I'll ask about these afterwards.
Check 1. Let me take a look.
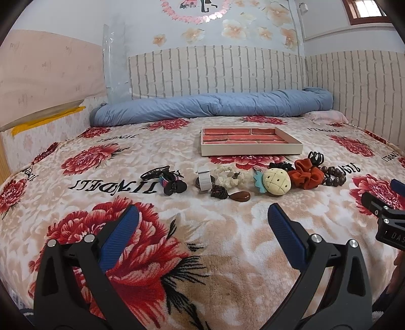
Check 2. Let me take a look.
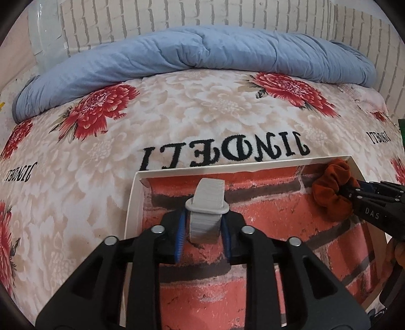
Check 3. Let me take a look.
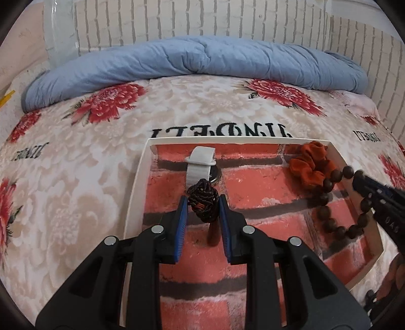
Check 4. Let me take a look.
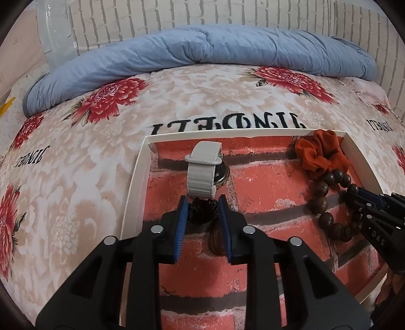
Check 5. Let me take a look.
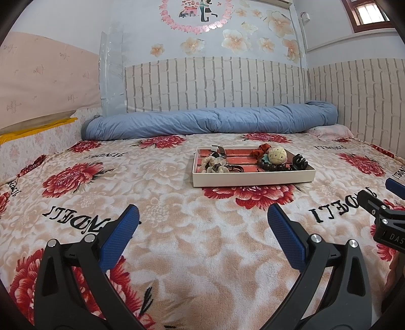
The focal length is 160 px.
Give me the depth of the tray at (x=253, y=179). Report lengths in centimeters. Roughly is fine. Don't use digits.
thirty-five centimetres

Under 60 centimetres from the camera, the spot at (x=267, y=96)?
no

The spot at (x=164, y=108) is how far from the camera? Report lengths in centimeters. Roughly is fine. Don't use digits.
one hundred thirty-one centimetres

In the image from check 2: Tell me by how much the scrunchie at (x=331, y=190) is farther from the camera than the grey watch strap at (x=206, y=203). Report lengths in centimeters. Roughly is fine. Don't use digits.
four centimetres

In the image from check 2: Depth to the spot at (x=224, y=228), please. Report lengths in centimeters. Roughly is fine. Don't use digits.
eight centimetres

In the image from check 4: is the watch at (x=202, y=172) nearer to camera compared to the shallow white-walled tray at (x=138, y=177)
yes

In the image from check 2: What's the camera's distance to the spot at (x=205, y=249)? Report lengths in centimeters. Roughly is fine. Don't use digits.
fourteen centimetres

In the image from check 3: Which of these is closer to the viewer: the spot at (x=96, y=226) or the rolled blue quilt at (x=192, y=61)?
the spot at (x=96, y=226)

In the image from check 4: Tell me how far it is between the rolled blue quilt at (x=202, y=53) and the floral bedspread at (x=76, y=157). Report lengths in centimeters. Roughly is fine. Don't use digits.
forty-eight centimetres

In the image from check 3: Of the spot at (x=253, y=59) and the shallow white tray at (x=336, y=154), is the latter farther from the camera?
no

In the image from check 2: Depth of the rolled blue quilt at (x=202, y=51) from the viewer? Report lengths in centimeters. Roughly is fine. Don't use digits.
forty centimetres

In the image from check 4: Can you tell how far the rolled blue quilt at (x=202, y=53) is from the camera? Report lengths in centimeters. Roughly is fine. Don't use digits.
forty-three centimetres

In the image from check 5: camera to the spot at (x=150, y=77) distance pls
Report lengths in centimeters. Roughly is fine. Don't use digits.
one hundred twenty-one centimetres

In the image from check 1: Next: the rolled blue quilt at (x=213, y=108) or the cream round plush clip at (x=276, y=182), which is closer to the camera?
the cream round plush clip

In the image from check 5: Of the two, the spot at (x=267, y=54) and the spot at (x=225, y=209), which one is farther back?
the spot at (x=267, y=54)

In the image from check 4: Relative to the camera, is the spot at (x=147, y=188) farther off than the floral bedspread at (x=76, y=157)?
no

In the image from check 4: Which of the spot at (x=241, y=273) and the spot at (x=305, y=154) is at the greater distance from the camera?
the spot at (x=305, y=154)

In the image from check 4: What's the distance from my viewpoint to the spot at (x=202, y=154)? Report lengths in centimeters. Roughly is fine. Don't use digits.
twelve centimetres

